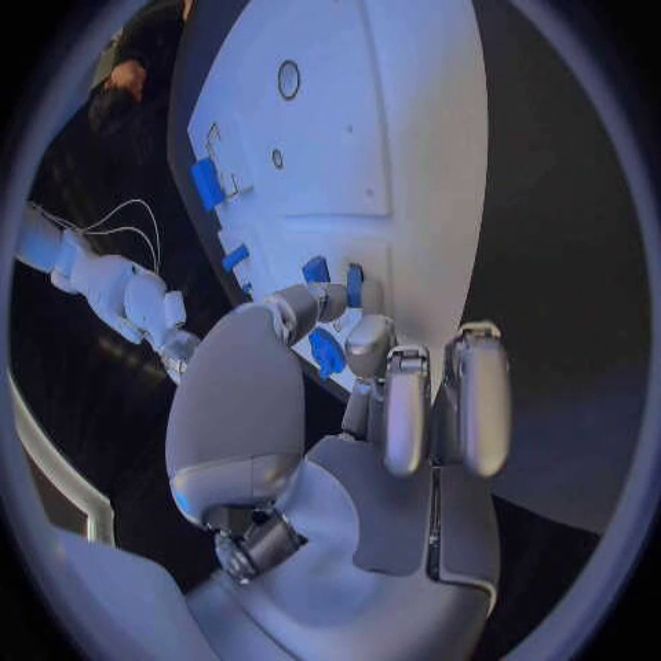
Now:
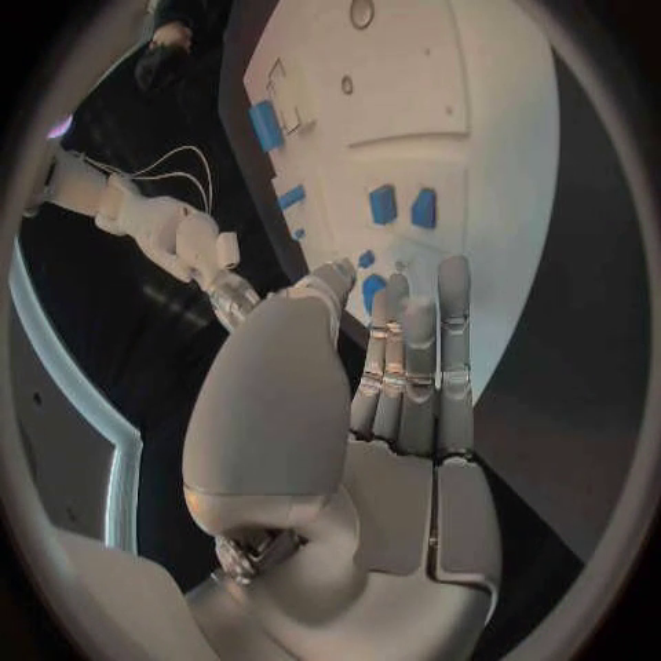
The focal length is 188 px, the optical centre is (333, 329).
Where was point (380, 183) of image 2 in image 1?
[314, 254]
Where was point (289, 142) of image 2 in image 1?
[231, 205]
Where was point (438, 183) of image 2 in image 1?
[364, 260]
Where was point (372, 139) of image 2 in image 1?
[302, 216]
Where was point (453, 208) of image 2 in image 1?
[380, 280]
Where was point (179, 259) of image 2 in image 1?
[129, 320]
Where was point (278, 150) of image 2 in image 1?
[222, 207]
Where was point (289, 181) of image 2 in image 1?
[233, 241]
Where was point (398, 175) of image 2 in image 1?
[329, 248]
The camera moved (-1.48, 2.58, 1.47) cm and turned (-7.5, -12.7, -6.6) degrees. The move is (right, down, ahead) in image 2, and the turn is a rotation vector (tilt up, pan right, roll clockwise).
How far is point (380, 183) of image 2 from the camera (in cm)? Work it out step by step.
Match in image 1: (314, 254)
Lens distortion: too large to triangulate
Depth ≈ 13.6 cm
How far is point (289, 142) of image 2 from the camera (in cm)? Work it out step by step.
Match in image 1: (231, 205)
Lens distortion: too large to triangulate
Depth ≈ 20.3 cm
